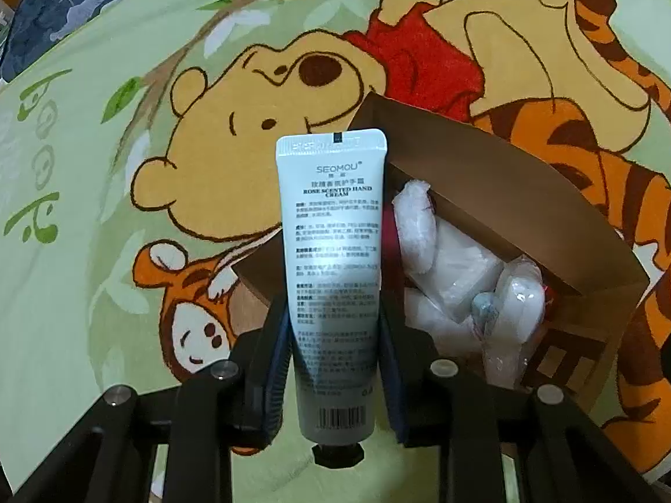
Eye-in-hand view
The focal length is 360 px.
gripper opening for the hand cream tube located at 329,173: 2.8 centimeters
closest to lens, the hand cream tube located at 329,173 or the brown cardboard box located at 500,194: the hand cream tube
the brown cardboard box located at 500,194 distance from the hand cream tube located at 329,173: 17.0 centimeters
